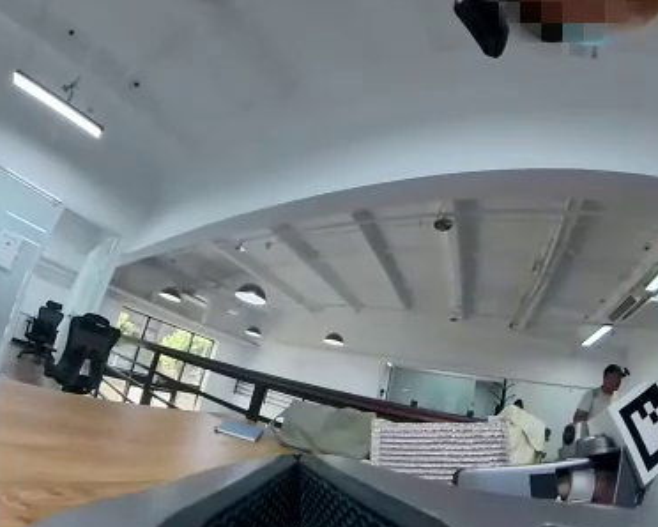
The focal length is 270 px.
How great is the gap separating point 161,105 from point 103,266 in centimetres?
227.3

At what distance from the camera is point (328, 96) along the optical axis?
249.3cm

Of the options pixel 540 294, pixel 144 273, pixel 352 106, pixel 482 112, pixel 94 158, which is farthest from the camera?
pixel 144 273

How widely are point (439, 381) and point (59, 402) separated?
6217 mm

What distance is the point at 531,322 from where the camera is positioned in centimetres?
511.1

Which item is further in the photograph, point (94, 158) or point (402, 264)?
point (402, 264)

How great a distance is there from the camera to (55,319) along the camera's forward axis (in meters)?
3.058

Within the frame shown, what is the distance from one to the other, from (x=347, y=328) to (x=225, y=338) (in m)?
2.948

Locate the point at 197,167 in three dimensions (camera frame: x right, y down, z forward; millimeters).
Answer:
(-1652, -1306, 3217)

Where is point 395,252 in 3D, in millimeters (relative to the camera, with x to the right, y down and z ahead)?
(1134, -214, 4602)

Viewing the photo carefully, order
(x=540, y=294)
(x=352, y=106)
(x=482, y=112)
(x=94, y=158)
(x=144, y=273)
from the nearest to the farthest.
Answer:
(x=482, y=112) → (x=352, y=106) → (x=94, y=158) → (x=540, y=294) → (x=144, y=273)

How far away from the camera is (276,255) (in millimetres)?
5148

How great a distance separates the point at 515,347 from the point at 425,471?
6547 mm

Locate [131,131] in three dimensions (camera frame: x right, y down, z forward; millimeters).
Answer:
(-2572, -1932, 3017)

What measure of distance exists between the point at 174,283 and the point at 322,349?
12.660ft

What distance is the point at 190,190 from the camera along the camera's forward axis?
2.979m

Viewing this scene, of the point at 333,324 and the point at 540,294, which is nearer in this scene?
the point at 540,294

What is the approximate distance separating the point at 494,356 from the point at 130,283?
8066mm

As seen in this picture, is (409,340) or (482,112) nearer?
(482,112)

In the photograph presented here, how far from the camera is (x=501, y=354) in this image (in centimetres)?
512.0

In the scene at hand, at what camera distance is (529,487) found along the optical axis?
0.393 ft

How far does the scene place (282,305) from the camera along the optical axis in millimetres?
6388

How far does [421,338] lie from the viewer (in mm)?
5729
